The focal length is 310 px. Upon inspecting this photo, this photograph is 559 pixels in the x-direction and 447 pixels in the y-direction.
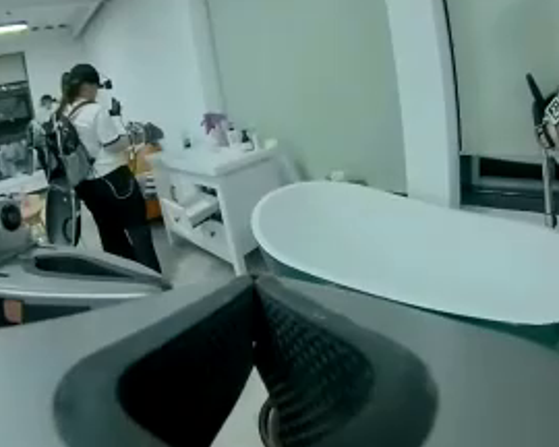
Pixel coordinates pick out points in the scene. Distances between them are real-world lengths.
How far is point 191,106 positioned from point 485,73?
6.885 feet

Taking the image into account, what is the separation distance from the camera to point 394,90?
137.3 centimetres

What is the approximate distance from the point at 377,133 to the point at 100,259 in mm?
1565

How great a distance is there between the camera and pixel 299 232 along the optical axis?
1.368 m

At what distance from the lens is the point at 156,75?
2608 millimetres

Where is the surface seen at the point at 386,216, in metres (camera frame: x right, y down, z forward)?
(0.473, -0.020, 1.390)

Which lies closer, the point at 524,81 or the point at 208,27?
the point at 524,81

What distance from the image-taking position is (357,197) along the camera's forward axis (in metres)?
1.471

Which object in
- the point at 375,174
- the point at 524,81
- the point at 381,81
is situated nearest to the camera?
the point at 524,81

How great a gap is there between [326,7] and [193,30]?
3.744 ft

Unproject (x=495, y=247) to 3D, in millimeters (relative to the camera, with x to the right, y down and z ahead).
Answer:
(788, 127, 1068)

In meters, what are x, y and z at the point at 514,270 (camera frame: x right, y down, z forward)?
(0.776, 0.198, 0.953)

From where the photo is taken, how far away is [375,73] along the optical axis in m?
1.398

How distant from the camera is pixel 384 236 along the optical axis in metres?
1.365

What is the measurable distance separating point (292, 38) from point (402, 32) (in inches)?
29.97

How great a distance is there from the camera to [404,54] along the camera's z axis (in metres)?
1.135

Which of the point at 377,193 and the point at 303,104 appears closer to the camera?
the point at 377,193

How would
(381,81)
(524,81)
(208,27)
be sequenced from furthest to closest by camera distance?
(208,27) → (381,81) → (524,81)

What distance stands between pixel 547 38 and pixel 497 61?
0.726 feet

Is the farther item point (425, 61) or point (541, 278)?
point (425, 61)

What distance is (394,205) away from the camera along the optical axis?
1.387 meters

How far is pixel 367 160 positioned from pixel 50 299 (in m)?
1.681

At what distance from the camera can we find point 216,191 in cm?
171.8
